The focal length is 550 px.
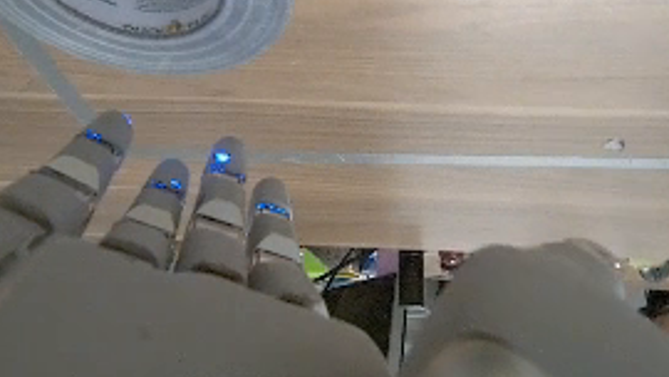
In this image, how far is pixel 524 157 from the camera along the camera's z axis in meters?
0.513

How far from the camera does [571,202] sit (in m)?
0.610

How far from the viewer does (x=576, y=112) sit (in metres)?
0.431

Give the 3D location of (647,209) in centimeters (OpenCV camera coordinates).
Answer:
(34.7, 2.0, 61.8)

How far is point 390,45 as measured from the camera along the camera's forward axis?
0.359 m

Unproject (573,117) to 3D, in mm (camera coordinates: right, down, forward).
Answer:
(190, -53, 439)

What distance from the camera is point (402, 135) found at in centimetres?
48.2

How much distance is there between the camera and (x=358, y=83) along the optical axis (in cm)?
40.4

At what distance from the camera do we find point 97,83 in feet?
1.377

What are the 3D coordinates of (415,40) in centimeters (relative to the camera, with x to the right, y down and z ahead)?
(5.2, -9.0, 35.3)

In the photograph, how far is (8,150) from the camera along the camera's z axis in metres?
0.552

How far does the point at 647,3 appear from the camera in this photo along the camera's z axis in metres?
0.311
